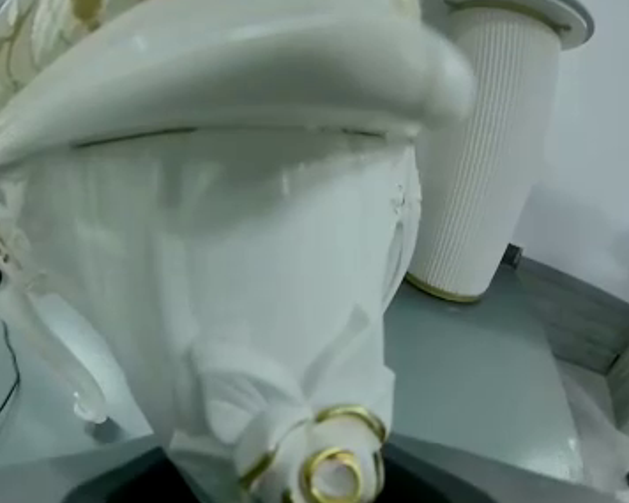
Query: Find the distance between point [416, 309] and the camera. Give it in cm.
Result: 63.4 centimeters
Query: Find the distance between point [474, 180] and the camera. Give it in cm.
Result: 50.2 centimeters
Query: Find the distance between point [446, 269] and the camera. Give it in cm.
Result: 59.3 centimeters
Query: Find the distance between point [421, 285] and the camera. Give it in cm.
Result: 64.7 centimeters
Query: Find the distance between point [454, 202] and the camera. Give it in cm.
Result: 53.4 centimeters
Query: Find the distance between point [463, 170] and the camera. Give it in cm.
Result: 50.4 centimeters
